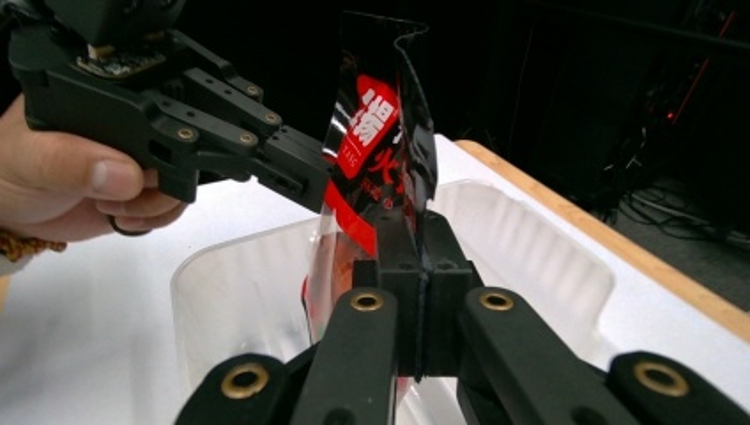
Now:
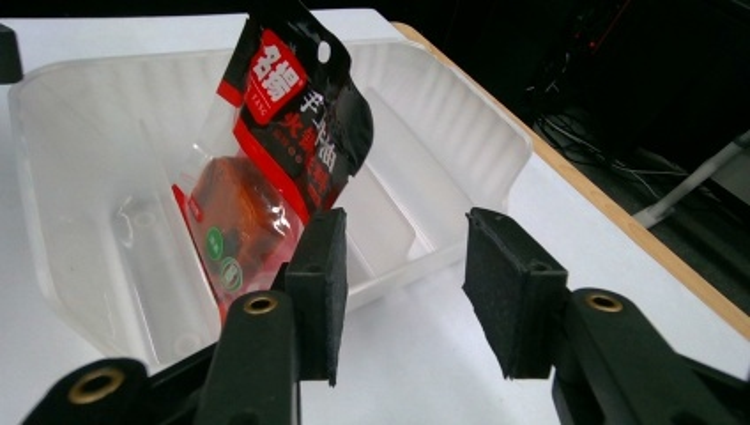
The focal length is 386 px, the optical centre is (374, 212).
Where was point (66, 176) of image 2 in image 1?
[201, 337]
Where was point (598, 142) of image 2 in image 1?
[703, 213]
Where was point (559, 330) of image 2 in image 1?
on the gripper
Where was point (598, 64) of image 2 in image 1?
[682, 133]
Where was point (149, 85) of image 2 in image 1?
[263, 253]
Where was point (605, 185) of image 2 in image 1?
[725, 261]
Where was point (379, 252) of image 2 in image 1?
hidden
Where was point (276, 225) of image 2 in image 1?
hidden
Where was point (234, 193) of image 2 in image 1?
hidden
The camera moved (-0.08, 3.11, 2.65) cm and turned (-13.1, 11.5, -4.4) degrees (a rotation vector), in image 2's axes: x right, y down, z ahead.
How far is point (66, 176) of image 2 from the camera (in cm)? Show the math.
In image 1: (201, 337)
Lens distortion: small
Without the rotation = (201, 337) rotated by (13.1, -11.5, 4.4) degrees = (101, 236)
Disparity in y = 236 - 176 = 60 px
Pixels from centre = 236 - 212 = 24 px
Depth = (focal length * move down - pixels from centre * move ahead) / disparity = (386 * 3.11 - 24 * 2.65) / 60 = (1200.46 - 63.6) / 60 = 1136.86 / 60 = 18.9 cm
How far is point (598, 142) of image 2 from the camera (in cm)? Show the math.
In image 1: (703, 213)
Lens distortion: small
Without the rotation = (703, 213) rotated by (13.1, -11.5, 4.4) degrees = (594, 149)
Disparity in y = 149 - 142 = 7 px, too small to triangulate
Estimated depth: about 171.5 cm
